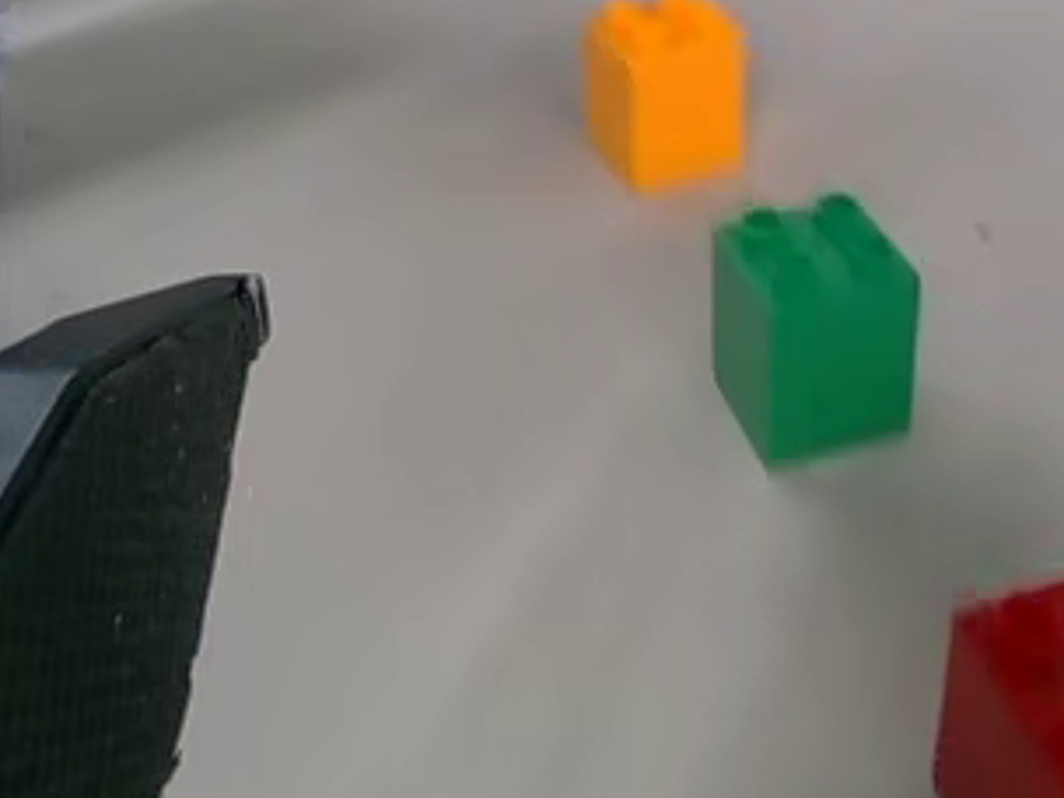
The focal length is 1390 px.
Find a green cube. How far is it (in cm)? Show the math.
Position in the image: (817, 302)
Edges: (817, 204), (817, 456)
Size in the image = 456 - 204 = 252 px
Real size: about 4.7 cm
Distance from the camera = focal length * real size / size in the image = 1390 * 4.7 / 252 = 25.9 cm
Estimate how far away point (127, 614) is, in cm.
7.5
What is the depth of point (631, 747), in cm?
21.5
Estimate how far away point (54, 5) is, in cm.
49.7
